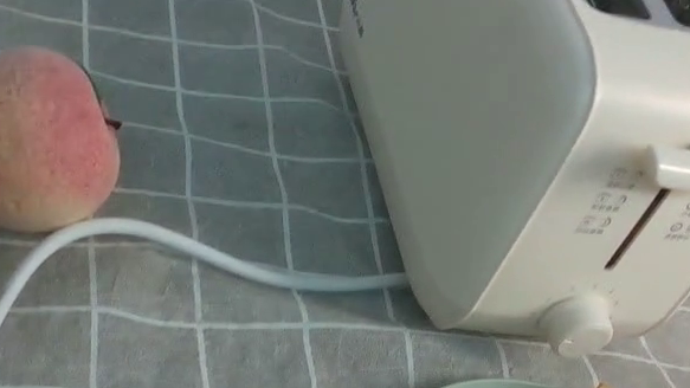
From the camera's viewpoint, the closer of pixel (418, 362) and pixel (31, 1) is pixel (418, 362).
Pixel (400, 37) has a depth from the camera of 20.3 inches.
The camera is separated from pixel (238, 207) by 20.0 inches.
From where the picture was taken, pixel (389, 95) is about 20.4 inches away.
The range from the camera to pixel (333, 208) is 21.0 inches.
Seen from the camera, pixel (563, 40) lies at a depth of 16.1 inches.
